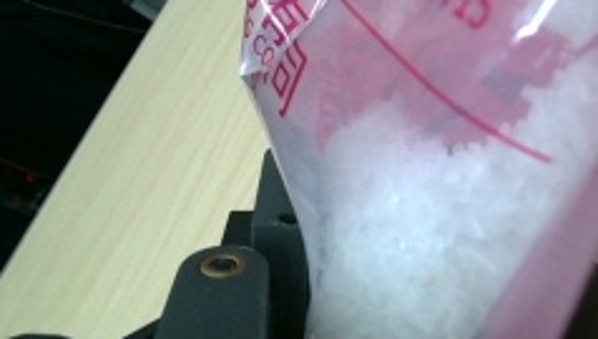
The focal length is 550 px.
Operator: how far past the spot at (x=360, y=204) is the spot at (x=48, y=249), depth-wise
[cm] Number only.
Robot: 37.8
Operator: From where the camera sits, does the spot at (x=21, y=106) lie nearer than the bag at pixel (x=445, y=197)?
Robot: No.
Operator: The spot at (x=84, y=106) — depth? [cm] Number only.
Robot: 167.1
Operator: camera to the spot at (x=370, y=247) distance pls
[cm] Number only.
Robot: 7.4
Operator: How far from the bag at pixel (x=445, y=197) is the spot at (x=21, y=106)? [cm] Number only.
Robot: 176.8
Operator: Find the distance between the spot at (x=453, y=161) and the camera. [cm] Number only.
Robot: 6.5
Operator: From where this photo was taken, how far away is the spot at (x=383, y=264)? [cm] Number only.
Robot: 7.2
